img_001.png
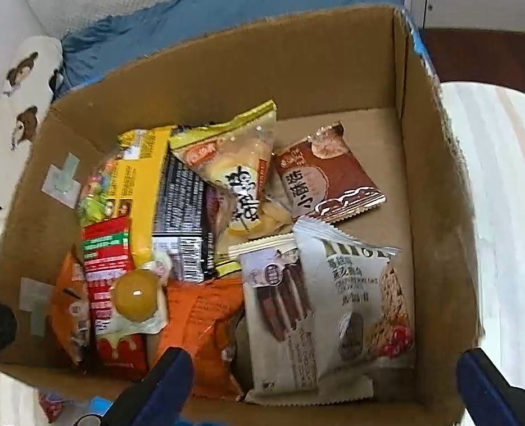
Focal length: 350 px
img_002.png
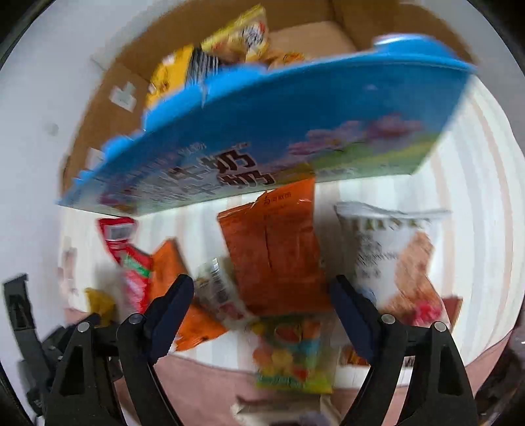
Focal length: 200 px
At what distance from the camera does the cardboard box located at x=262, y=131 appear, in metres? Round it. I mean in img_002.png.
The cardboard box located at x=262, y=131 sits about 0.08 meters away.
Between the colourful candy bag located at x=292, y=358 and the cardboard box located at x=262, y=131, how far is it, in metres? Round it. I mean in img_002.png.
Roughly 0.16 meters in a straight line.
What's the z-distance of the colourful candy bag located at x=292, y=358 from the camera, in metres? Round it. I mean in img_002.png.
Maybe 0.13 meters.
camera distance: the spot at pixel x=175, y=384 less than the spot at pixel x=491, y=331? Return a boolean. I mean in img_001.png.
true
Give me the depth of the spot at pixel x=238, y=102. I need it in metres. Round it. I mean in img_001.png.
Its depth is about 0.29 meters.
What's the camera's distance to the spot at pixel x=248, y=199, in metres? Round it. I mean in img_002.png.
0.17 meters, roughly.
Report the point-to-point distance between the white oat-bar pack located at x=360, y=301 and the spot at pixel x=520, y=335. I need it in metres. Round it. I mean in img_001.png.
Around 0.12 meters.
